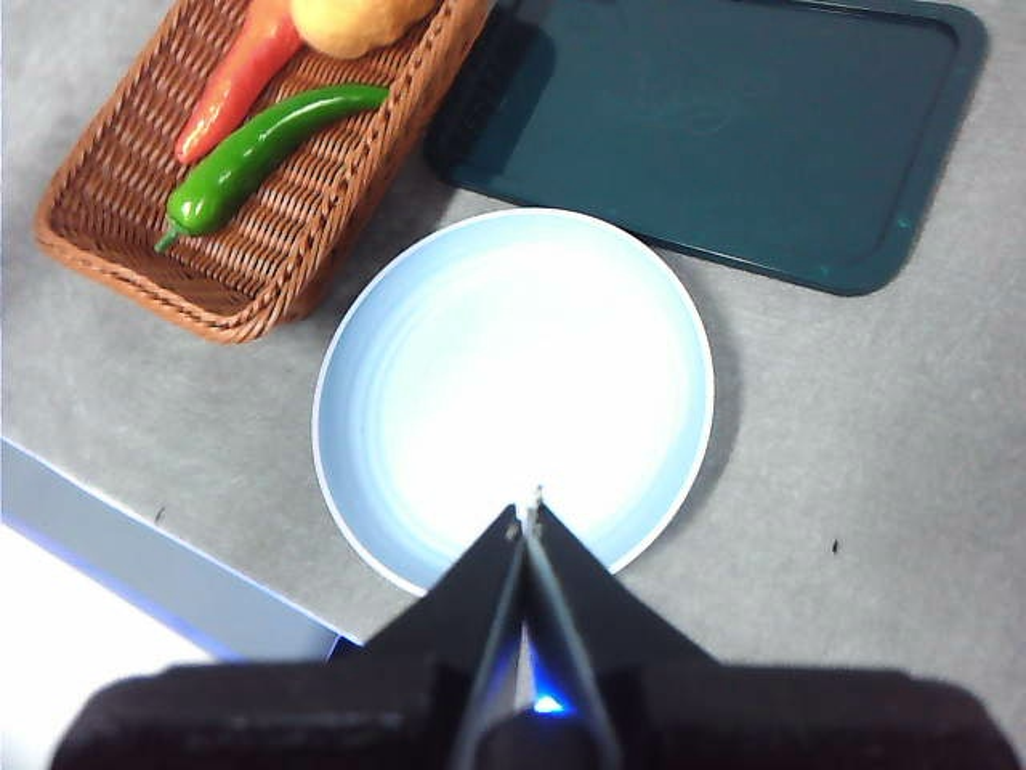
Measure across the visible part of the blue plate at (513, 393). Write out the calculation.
Physical span ≈ 19.7 cm
Edge pixels: (313, 419), (713, 373)
Apparent span = √((713 − 313)² + (419 − 373)²) = 403 px
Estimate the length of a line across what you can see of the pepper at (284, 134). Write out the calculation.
Physical span ≈ 13.6 cm
Edge pixels: (169, 223), (352, 83)
Apparent span = √((352 − 169)² + (223 − 83)²) = 230 px
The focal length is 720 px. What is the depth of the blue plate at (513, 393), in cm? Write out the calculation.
Depth = focal length × physical span / apparent span = 720 × 19.7 / 403 = 35.2 cm
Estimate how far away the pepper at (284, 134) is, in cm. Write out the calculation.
Depth = focal length × physical span / apparent span = 720 × 13.6 / 230 = 42.6 cm
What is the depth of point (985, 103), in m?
0.343
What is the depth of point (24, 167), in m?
0.530
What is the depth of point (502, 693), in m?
0.098
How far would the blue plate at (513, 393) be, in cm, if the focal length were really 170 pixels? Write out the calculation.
Depth = focal length × physical span / apparent span = 170 × 19.7 / 403 = 8.3 cm
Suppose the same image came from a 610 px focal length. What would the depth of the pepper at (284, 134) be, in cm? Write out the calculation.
Depth = focal length × physical span / apparent span = 610 × 13.6 / 230 = 36.1 cm
